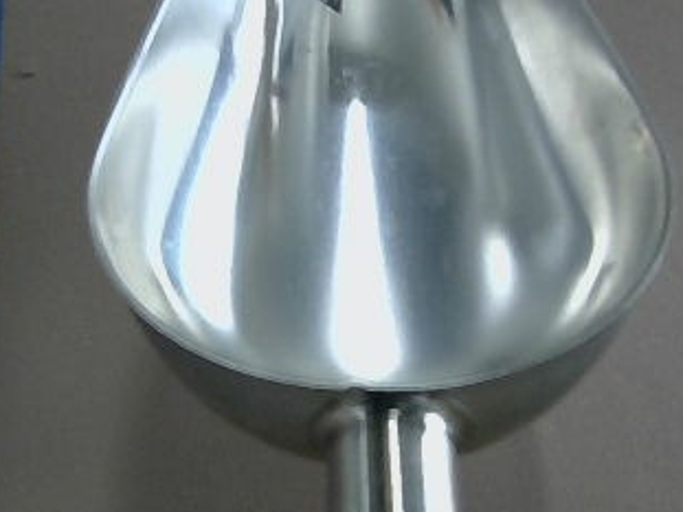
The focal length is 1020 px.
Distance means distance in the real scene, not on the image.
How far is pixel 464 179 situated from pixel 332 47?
4.3cm

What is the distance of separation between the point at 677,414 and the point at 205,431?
11.1cm

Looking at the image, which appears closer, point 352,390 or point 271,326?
point 352,390

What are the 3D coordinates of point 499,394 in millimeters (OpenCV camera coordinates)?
(24, 21, 154)

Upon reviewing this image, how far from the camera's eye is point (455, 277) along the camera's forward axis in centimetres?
19.3

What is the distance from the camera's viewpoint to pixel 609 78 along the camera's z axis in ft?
0.691

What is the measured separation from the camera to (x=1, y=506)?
22.9 centimetres

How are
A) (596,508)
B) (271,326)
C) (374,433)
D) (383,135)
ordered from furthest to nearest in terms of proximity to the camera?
(596,508) → (383,135) → (271,326) → (374,433)

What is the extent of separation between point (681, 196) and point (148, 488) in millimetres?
150

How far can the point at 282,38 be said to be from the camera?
22.0cm

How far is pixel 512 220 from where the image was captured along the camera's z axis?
0.644 ft

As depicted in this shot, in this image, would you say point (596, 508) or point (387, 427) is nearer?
point (387, 427)

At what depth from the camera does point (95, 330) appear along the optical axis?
24.4cm

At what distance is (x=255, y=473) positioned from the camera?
0.234 m

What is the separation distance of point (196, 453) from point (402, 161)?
0.085 m

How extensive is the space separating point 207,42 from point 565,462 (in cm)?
12.5

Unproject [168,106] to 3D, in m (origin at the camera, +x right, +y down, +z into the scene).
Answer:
(-0.034, -0.029, 0.197)

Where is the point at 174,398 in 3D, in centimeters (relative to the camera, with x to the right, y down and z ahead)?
(-4.0, 3.4, 23.9)

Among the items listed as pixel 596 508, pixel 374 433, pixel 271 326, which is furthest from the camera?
pixel 596 508

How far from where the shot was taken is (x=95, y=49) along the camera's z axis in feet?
0.887

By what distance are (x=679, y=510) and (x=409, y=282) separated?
3.67 inches

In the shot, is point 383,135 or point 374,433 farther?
point 383,135

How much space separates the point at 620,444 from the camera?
9.40 inches
